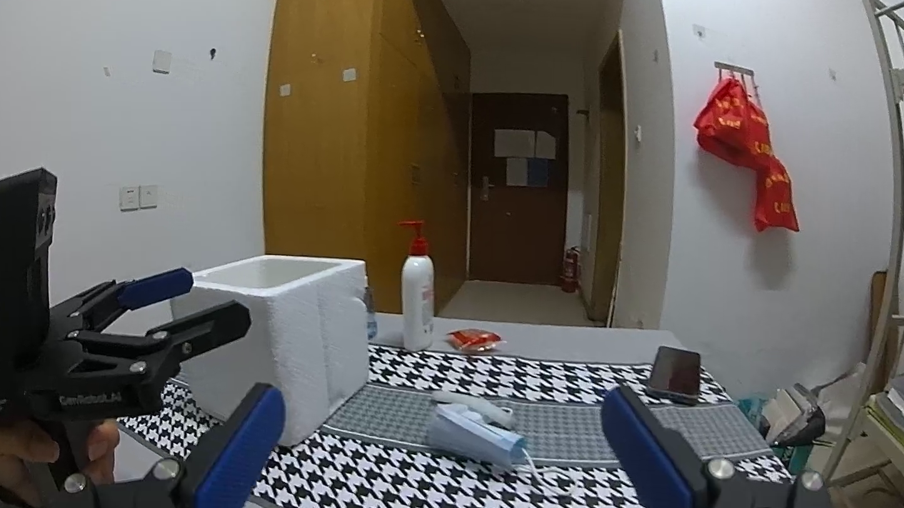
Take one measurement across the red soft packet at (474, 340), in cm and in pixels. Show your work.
Real span ≈ 8.4 cm
Edge pixels: (448, 340), (501, 340)
Span in the image = 501 − 448 = 53 px
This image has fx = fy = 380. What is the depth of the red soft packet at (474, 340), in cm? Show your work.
Distance from the camera = focal length × real span / span in the image = 380 × 8.4 / 53 = 60.2 cm
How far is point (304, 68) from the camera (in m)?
1.57
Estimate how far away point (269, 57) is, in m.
1.60
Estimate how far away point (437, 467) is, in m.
0.33
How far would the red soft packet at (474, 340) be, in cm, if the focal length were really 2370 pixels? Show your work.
Distance from the camera = focal length × real span / span in the image = 2370 × 8.4 / 53 = 375.6 cm
